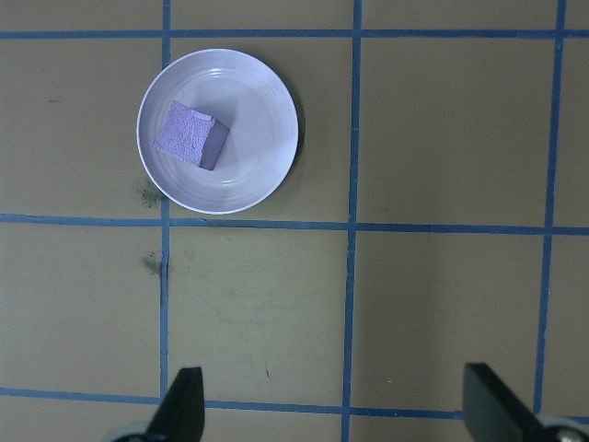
Query: Looking at this photo, what's the depth of the light purple block seen at x=191, y=135, in millimetres? Leave out the unit.
Result: 477
Query: Tell me how far into the scene the lavender plate seen at x=266, y=137 sits, measured from the camera. Report lengths in millimetres. Leave out the unit.
Result: 533
Query: distance from camera to the spot at pixel x=384, y=256, in millimetres? Leave out the unit.
Result: 535
Query: For the log: distance between the lavender plate seen at x=266, y=137 and the light purple block seen at x=191, y=135, in millimetres? Leave out the unit.
Result: 97
Query: Could you estimate how far the spot at pixel x=112, y=259 is from the camera, in millimetres? Leave out the unit.
Result: 556
